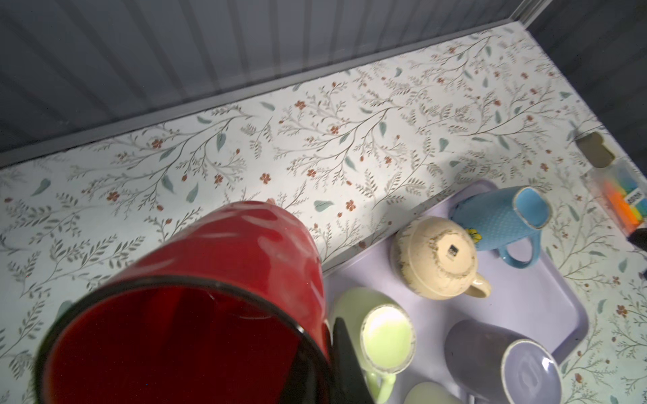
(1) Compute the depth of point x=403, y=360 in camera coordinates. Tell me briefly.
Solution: Approximately 0.218 metres.
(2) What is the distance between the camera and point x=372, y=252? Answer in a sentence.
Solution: The camera is 0.346 metres from point x=372, y=252.
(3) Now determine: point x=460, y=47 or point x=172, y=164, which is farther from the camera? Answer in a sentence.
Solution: The more distant is point x=460, y=47.
